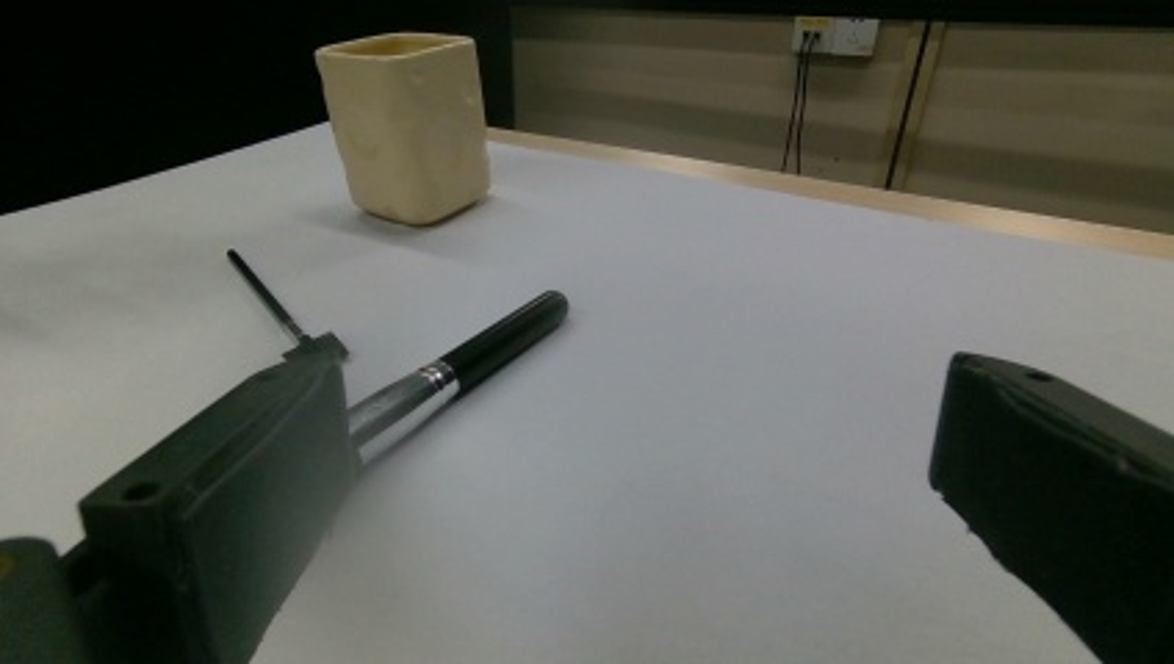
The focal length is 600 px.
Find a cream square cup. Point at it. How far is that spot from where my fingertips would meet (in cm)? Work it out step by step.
Where the fingertips would meet: at (633, 366), depth ≈ 11.2 cm
Cream square cup: at (402, 78), depth ≈ 34.9 cm
Ahead = object depth - fingertip depth = 34.9 - 11.2 = 23.7 cm
Right of the fingertips ≈ -11.5 cm
Down from the fingertips ≈ -15.4 cm
Straight-line distance = √(ahead² + right² + down²) = √(23.7² + (-11.5)² + (-15.4)²) = 30.5 cm
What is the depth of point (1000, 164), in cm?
127.5
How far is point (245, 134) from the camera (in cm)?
91.6
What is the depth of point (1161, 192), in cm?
116.8
